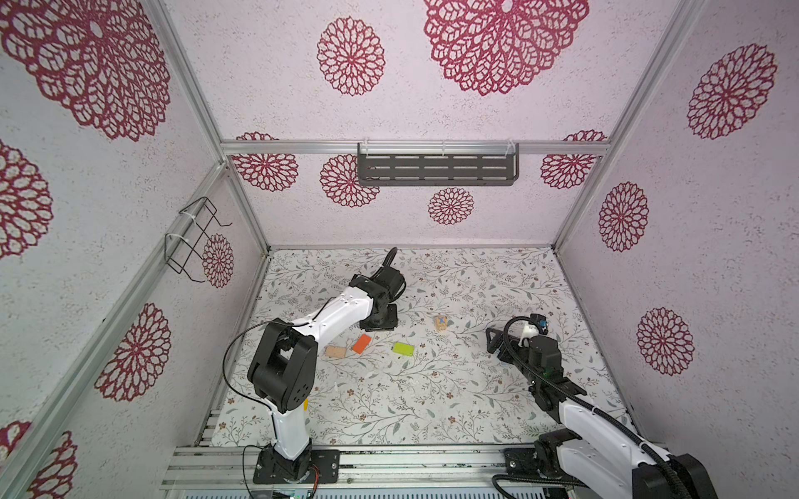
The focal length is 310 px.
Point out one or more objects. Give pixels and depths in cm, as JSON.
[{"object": "lime green wood block", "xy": [402, 348], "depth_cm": 96.1}]
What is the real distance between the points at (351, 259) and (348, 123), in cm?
48.4
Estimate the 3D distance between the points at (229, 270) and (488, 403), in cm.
91.8
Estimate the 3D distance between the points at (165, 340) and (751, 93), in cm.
135.4
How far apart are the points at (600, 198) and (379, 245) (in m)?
0.801
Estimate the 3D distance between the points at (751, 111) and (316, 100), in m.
0.959
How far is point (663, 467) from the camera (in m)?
0.444
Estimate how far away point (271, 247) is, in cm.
127.3
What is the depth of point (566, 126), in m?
0.917
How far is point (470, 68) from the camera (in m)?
0.804
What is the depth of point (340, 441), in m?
0.795
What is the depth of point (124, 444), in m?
0.637
